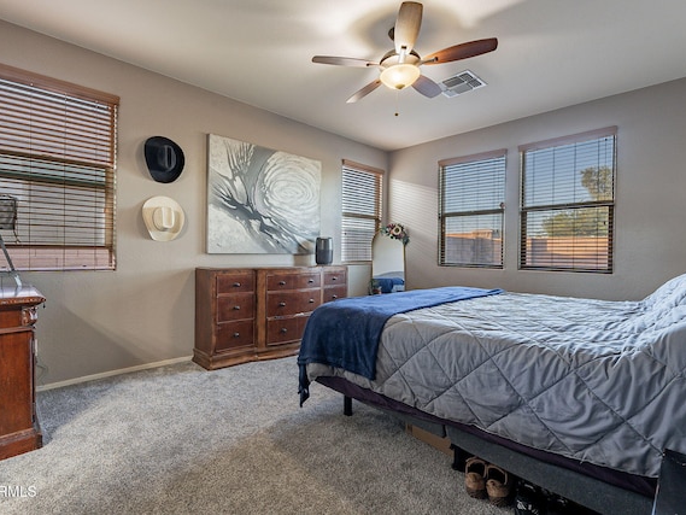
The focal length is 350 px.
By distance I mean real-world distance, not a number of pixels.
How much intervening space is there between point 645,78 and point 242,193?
3.99 meters

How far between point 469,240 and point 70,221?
4.35 meters

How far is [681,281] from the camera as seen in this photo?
2.01m

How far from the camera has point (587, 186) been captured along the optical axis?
12.6ft

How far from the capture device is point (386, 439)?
2081 millimetres

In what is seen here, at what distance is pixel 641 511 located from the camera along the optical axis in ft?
3.86

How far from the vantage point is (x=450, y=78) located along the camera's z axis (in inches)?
129

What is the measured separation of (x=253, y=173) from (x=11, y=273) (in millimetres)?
2289

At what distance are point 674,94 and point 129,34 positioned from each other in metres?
4.68

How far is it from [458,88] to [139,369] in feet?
13.1

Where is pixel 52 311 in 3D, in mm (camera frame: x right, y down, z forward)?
(-2289, 427, 2735)

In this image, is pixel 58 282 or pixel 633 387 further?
pixel 58 282

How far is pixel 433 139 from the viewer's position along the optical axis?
16.5 ft

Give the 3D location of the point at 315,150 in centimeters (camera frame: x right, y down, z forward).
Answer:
(-36, -139, 458)

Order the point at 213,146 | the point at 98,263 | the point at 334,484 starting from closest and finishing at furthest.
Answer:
the point at 334,484, the point at 98,263, the point at 213,146

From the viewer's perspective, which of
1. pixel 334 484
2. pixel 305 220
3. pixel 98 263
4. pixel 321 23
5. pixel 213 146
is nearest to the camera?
pixel 334 484

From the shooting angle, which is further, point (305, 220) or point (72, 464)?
point (305, 220)

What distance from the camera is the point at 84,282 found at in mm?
2883

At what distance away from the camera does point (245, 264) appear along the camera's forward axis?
3954 millimetres

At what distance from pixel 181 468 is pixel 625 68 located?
14.4 feet

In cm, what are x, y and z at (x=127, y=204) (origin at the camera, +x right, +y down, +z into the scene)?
(-192, -47, 310)

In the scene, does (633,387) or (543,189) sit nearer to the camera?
(633,387)

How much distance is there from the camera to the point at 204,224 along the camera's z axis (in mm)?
3611
